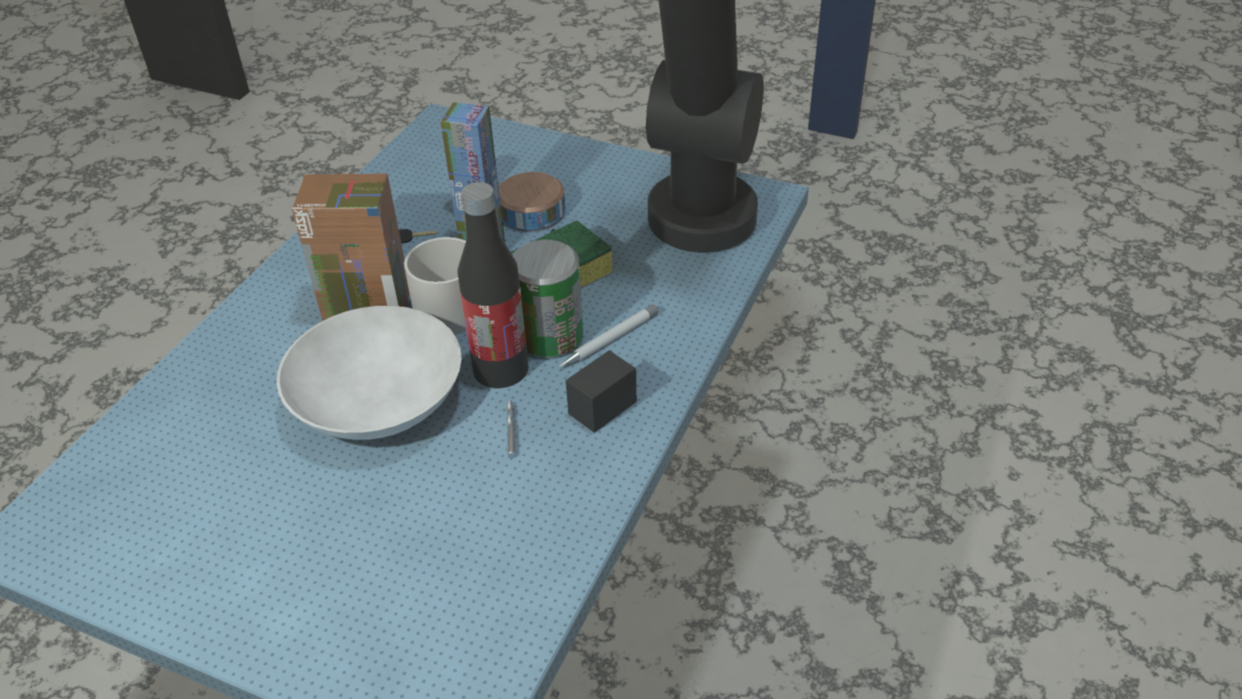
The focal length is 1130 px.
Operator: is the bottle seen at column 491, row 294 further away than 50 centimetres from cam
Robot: yes
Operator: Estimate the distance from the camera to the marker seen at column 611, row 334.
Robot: I'd estimate 123.2 centimetres.
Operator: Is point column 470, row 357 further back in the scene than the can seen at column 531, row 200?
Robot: no
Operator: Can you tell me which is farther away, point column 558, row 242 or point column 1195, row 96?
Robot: It's point column 1195, row 96.
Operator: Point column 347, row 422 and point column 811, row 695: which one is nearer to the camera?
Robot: Point column 347, row 422 is nearer.
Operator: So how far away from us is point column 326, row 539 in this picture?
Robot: Point column 326, row 539 sits about 105.1 centimetres away.
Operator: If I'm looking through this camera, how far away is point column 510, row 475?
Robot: That's 110.4 centimetres.
